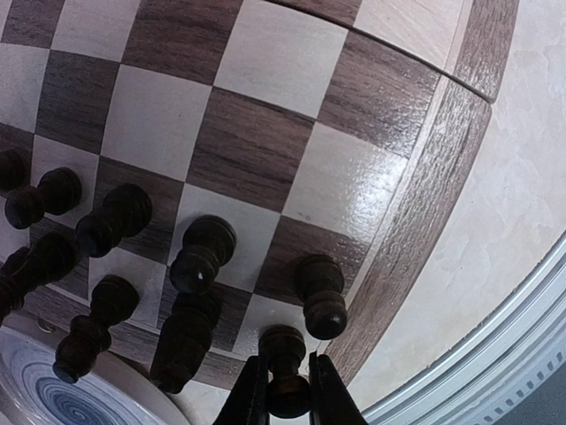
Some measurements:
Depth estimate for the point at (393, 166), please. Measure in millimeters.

Close to 89mm.

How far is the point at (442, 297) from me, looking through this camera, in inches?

Somewhere near 5.3in.

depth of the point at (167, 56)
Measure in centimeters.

It's about 7.8cm away.

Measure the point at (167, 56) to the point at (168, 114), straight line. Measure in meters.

Looks like 0.017m.

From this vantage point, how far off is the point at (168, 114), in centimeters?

That's 8.3cm.

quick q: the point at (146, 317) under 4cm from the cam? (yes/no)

No

